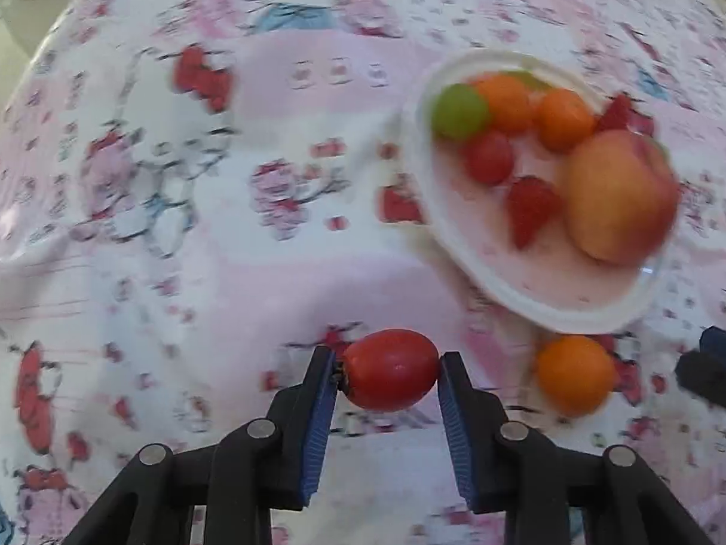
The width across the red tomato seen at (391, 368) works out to 3.0 centimeters.
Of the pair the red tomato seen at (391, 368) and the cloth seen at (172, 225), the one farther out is the cloth.
